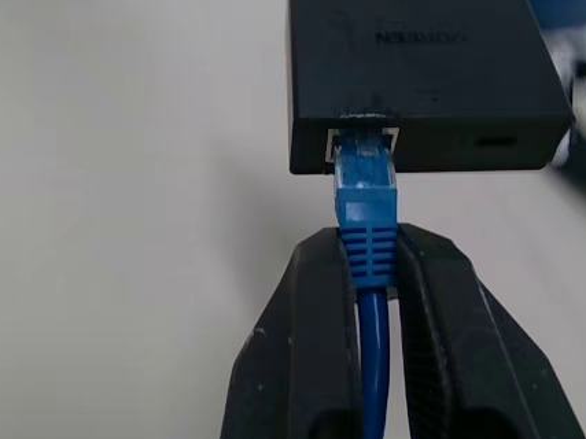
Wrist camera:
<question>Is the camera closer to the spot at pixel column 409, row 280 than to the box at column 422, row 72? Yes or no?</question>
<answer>yes</answer>
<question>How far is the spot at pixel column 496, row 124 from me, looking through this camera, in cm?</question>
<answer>9.8</answer>
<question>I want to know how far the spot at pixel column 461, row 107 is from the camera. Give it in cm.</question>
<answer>9.7</answer>
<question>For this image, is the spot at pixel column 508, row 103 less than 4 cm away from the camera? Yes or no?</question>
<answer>no</answer>
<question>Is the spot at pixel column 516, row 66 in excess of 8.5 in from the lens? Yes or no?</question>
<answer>no</answer>
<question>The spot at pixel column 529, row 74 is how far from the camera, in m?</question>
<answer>0.103</answer>
